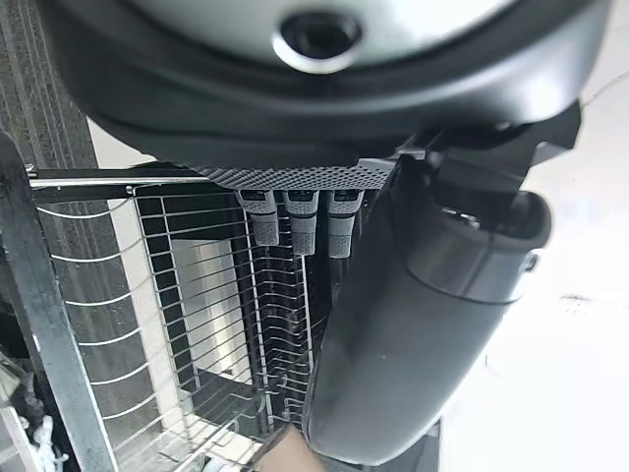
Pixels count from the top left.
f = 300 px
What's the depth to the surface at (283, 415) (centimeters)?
55.3 cm

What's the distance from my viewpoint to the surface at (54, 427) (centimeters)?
18.6 cm

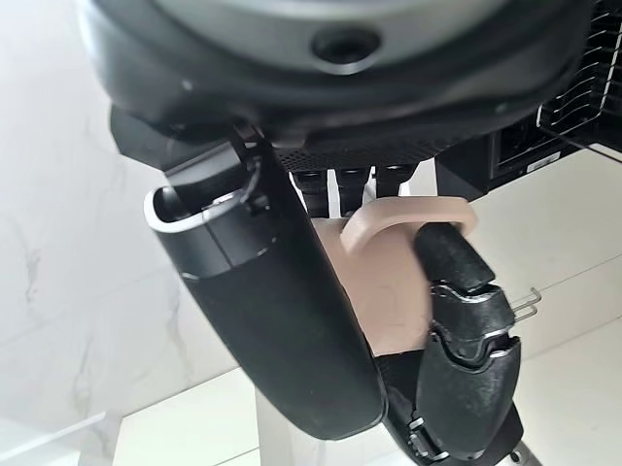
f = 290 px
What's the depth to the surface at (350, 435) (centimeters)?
9.3 cm

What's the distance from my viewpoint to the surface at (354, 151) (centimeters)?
8.3 cm

